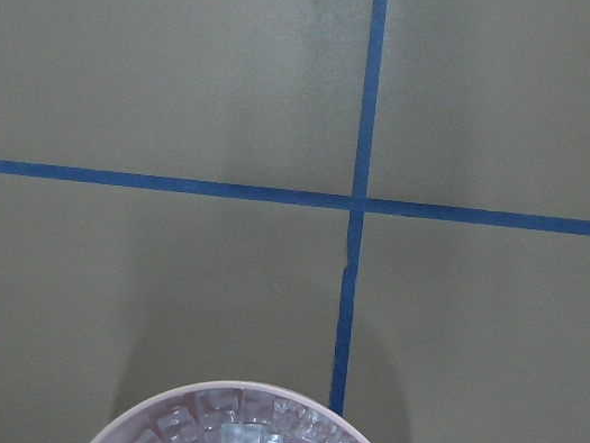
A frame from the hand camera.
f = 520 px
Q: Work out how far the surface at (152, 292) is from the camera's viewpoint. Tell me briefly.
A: Around 37.1 centimeters.
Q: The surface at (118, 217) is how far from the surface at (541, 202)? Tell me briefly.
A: Roughly 30.0 centimeters.
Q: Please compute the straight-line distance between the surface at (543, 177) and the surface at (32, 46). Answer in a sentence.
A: I'd say 38.8 centimeters.
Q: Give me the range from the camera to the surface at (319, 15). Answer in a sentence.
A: I'd say 38.3 centimeters.
